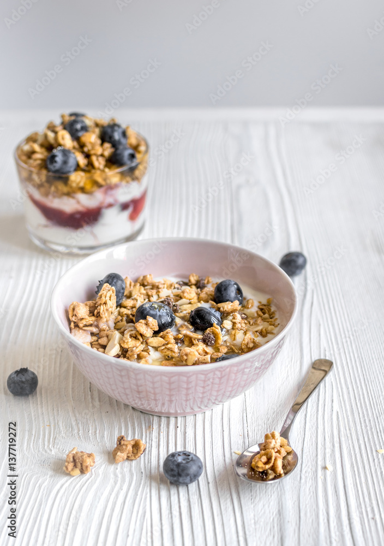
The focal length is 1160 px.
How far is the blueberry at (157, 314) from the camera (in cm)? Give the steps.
Edges: (134, 317), (175, 317)
Actual size: about 2.0 cm
Size in pixels = 175 - 134 = 41 px
Distance from the camera = focal length * actual size / size in pixels = 1160 * 2.0 / 41 = 56.6 cm
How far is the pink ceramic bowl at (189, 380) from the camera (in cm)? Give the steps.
Edges: (51, 314), (295, 314)
Actual size: about 11.9 cm
Size in pixels = 295 - 51 = 244 px
Distance from the camera = focal length * actual size / size in pixels = 1160 * 11.9 / 244 = 56.6 cm
